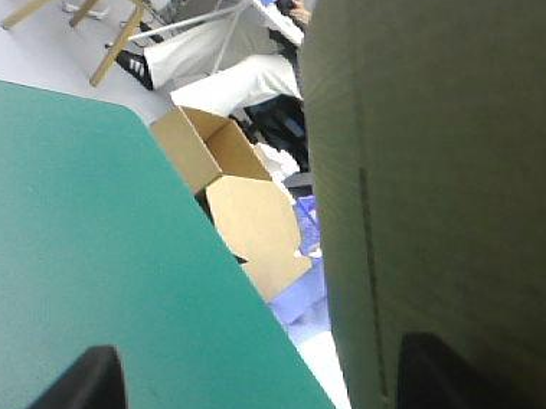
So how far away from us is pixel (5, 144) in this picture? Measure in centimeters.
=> 61.1 cm
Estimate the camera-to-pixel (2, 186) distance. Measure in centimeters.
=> 57.0 cm
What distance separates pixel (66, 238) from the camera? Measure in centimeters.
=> 59.5 cm
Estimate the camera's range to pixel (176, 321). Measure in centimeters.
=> 64.6 cm
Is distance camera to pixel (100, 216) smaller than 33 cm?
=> nope
